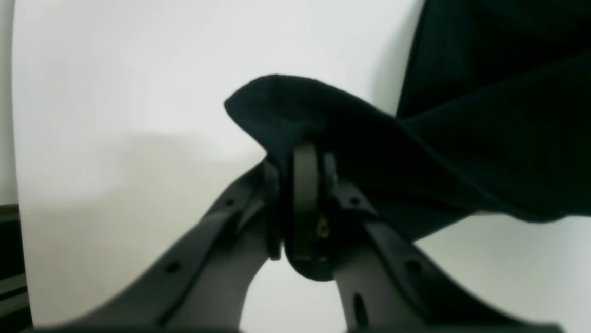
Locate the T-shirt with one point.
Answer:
[321,119]

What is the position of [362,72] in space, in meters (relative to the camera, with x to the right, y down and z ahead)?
(0.042, -0.059, 0.176)

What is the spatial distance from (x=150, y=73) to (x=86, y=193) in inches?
4.21

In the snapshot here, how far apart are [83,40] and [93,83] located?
0.111ft

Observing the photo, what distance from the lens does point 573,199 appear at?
153 millimetres

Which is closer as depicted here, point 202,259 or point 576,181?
point 202,259

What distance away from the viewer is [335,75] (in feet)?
0.59

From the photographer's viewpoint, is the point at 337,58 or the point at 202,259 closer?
the point at 202,259

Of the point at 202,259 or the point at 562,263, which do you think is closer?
the point at 202,259

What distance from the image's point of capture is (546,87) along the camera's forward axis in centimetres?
14.9

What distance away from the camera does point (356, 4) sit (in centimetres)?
17.8

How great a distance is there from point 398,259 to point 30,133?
29.4 centimetres

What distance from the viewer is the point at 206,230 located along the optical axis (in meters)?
0.07

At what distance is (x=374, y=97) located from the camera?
17.4 cm

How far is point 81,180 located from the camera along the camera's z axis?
21.9 centimetres

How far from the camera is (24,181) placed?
22.8cm

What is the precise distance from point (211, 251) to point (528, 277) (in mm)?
205

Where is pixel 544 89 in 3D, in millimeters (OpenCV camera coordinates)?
(135, -42, 150)
